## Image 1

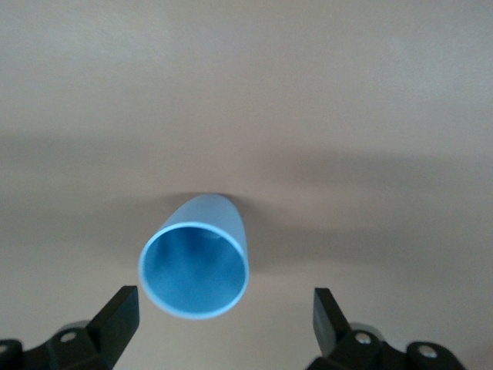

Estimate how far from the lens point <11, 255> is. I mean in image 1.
Around 32.8 cm.
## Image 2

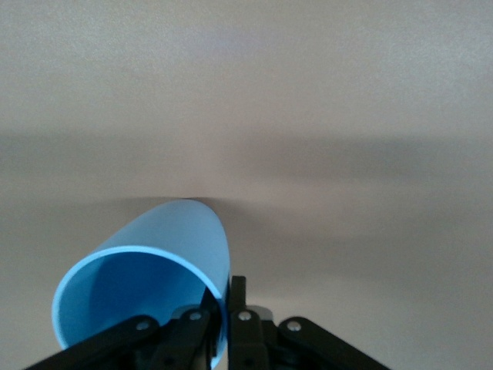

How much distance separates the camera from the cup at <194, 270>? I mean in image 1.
Around 26.7 cm.
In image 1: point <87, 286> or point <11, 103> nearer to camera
Point <11, 103>.
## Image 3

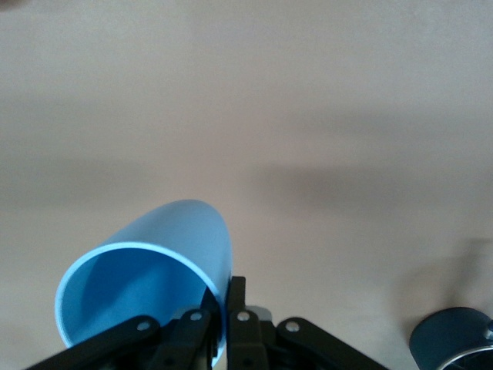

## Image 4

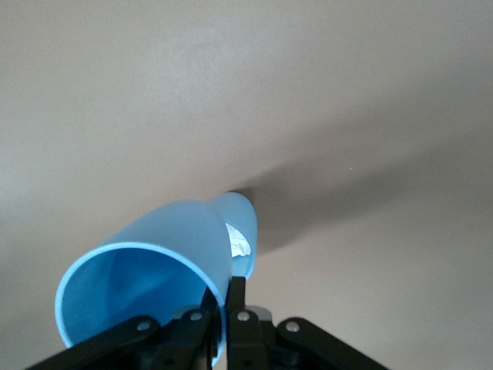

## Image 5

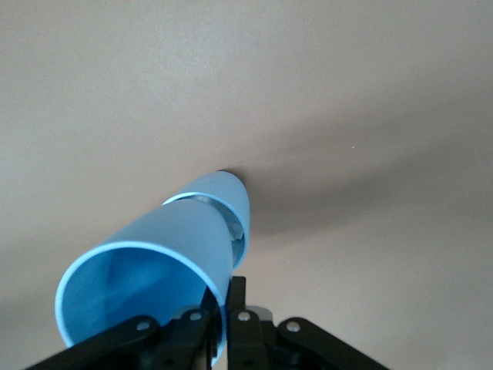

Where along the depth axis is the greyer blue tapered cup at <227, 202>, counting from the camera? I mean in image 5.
Around 22.1 cm.
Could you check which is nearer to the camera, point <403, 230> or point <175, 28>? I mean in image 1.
Point <175, 28>.
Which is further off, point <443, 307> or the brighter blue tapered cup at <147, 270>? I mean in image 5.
Point <443, 307>.
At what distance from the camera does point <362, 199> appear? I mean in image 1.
Around 30.4 cm.
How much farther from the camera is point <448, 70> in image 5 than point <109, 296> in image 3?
10.3 cm.
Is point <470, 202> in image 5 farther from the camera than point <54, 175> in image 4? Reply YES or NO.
NO.
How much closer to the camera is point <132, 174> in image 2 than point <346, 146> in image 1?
7.1 cm.
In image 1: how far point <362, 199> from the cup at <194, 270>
Around 18.0 cm.
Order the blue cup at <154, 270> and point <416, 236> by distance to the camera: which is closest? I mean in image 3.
The blue cup at <154, 270>.
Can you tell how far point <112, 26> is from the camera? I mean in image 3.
Around 35.9 cm.
